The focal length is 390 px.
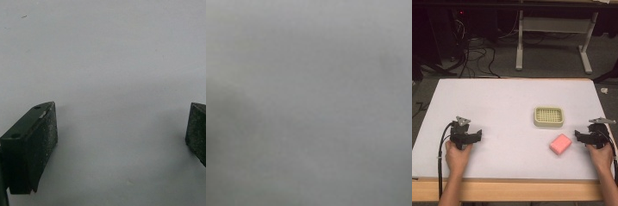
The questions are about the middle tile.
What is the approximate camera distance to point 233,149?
0.10m

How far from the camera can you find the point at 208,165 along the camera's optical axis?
4.04 inches

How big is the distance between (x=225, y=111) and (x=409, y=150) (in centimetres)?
5.1

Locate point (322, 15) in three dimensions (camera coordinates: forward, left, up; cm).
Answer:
(12.3, -0.4, 2.8)

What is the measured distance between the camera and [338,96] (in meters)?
0.11

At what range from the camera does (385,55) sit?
118 mm

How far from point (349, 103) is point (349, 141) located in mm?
11

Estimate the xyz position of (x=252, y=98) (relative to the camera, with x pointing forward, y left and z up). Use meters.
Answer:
(0.110, 0.016, 0.001)

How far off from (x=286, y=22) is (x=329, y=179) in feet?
0.16

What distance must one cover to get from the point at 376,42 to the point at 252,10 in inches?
1.59

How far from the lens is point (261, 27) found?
120mm

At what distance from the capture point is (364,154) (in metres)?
0.10

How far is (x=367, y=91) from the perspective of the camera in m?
0.11

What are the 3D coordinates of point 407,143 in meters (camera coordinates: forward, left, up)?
(0.107, -0.026, -0.011)

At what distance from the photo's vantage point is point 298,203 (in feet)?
0.33

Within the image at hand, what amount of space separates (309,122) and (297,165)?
0.01m

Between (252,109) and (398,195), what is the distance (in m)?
0.04

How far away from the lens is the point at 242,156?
0.341 feet
